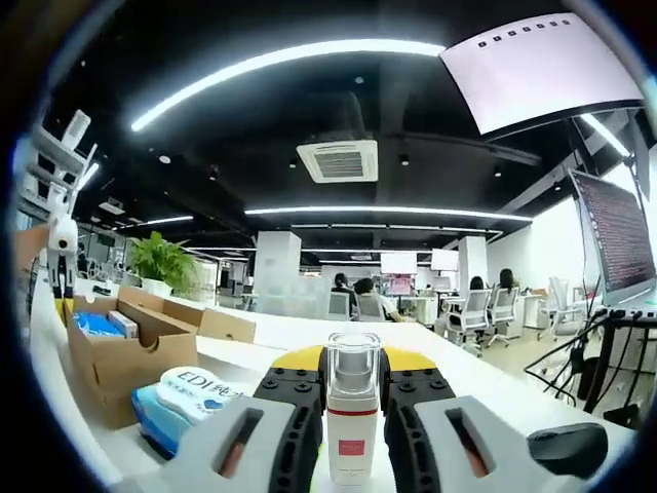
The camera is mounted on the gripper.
Tell me the distance between the surface at [209, 139] and the surface at [437, 257]. Report lengths in meters.
4.42 m
Can you tell me whether the surface at [474, 242] or the surface at [341, 397] is closer to the camera?
the surface at [341, 397]
Is the surface at [437, 257] farther from the camera than the surface at [209, 139], or is it the other way around?
the surface at [437, 257]
the depth at the surface at [485, 141], in meters?
1.78 m
the depth at the surface at [178, 140], in meters?
1.83 m
